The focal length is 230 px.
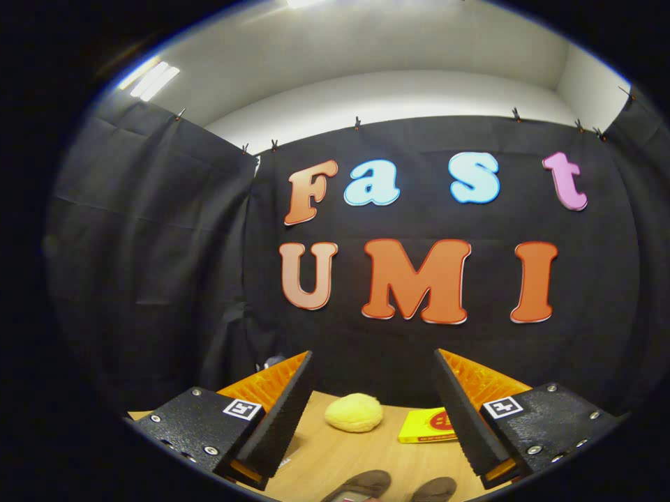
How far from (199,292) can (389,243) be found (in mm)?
979

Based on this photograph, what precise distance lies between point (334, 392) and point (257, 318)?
581 millimetres

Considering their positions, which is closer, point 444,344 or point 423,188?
point 444,344

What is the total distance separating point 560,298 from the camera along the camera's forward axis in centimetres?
48.0

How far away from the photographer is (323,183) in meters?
1.083

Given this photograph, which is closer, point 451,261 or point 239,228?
point 451,261

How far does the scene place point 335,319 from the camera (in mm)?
899

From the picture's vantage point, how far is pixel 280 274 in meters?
1.113

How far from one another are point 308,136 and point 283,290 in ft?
3.778

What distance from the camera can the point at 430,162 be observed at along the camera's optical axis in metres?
0.821

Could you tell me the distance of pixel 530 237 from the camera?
1.904ft

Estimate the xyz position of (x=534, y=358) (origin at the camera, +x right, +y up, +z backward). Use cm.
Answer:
(67.0, -43.5, -47.8)

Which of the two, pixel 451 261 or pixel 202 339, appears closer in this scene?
pixel 451 261

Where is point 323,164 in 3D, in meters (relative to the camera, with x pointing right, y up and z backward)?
(-0.075, 0.510, -1.114)

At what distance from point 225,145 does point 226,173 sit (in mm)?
255

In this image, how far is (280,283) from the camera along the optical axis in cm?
110.1

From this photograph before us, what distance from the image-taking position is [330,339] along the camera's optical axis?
89.5cm

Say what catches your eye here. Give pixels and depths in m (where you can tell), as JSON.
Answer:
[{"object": "black cloth wall", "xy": [153, 265]}, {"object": "wooden table", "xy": [335, 457]}, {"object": "pale ceiling", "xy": [370, 63]}, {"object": "flat yellow packet", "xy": [427, 425], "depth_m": 0.406}, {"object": "yellow fluffy ball", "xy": [354, 412], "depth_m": 0.479}]
